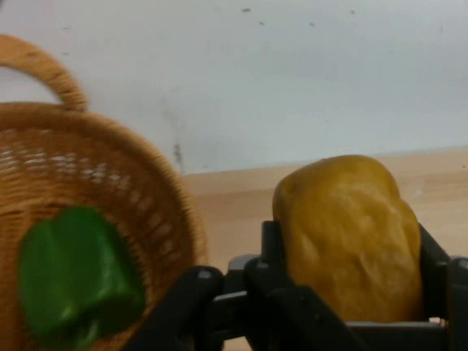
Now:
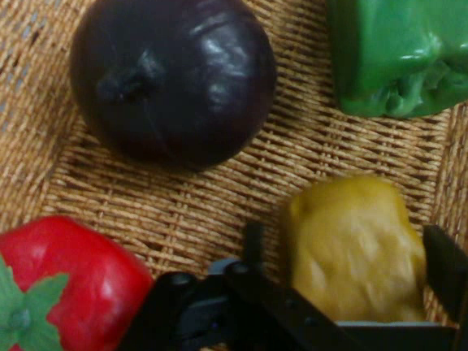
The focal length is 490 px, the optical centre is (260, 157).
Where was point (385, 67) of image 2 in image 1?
[48, 331]
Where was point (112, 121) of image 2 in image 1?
out of view
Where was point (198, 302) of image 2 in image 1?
moved
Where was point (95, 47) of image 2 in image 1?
out of view
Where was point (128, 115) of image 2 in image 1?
out of view
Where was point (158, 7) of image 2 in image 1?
out of view
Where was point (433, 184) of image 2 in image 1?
out of view
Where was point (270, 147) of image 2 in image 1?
out of view
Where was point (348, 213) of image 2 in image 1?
out of view
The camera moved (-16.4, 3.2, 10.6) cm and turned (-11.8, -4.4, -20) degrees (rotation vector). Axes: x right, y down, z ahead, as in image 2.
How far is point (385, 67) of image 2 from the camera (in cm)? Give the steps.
In image 1: (48, 331)
Lens distortion: small
With the camera's turn undone = (48, 331) rotated by (11.8, 4.4, 20) degrees = (71, 152)
Shift in x = 71 - 385 = -314 px
Pixels from centre = 71 - 260 = -189 px
Depth = (focal length · move right - pixels from centre · move ahead) / shift = (490 · (-16.4) - (-189) · 10.6) / (-314) = (-8036 - (-2003.4)) / (-314) = -6032.6 / (-314) = 19.2 cm
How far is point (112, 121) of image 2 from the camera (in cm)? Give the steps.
In image 1: out of view, so can't triangulate
Depth by eye ≈ 17.3 cm
